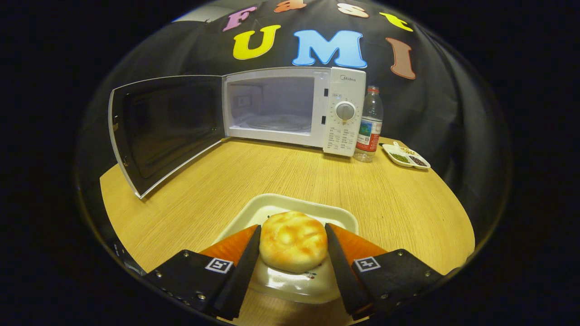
(1) From the camera's viewpoint, is the spot at pixel (373,123) closer in than the spot at pixel (301,139)? Answer yes or no.
Solution: Yes.
(2) Is it the spot at pixel (251,144) or the spot at pixel (332,147) that's farther from the camera?
Solution: The spot at pixel (251,144).
(3) Please tell me the depth of the spot at pixel (366,70) as seen from the camera. Report lengths in inches. Round it.
Solution: 18 in.
(4) Looking at this photo, what's the depth of the spot at pixel (368,126)? Report lengths in inches. Round it.
Solution: 12 in.
(5) Find the depth of the spot at pixel (419,188). Report lengths in inches. Round it.
Solution: 9 in.
